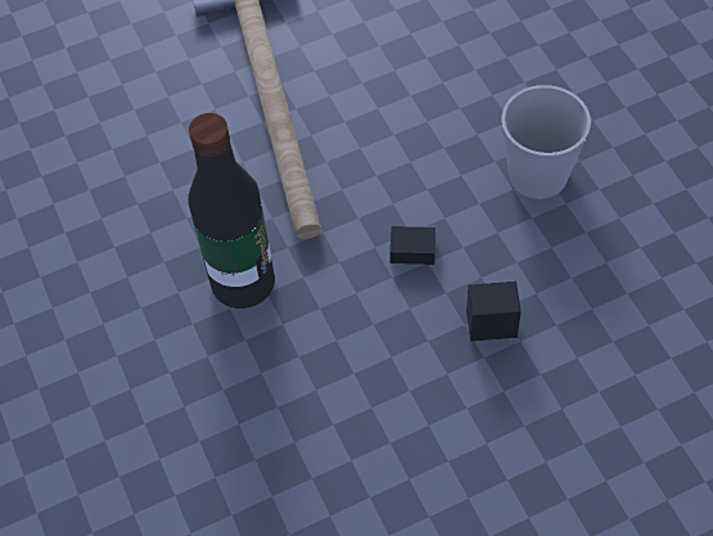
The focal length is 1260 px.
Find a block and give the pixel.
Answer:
(493, 311)

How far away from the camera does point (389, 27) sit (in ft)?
4.350

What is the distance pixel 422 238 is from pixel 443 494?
0.243m

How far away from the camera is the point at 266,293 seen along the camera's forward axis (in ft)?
3.794

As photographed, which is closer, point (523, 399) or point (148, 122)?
point (523, 399)

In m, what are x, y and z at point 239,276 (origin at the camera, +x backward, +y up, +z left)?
(-1.109, -0.008, 0.103)

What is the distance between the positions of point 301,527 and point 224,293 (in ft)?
0.741

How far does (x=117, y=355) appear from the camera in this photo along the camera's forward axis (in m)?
1.137

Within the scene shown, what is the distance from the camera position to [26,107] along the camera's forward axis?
128.9cm

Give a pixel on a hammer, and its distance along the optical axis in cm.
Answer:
(269, 82), 126.1 cm

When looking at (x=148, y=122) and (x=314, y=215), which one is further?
(x=148, y=122)

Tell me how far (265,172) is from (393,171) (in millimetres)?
126

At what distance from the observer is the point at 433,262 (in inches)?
46.08

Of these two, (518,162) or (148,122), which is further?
(148,122)

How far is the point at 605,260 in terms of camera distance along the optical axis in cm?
116.9

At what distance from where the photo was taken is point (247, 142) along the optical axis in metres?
1.255

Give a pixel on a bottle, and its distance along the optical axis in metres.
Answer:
(228,219), 1.035 metres

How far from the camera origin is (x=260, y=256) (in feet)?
3.617

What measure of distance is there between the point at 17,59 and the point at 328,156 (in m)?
0.354

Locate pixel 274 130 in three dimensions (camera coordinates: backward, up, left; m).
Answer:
(-1.232, 0.134, 0.080)
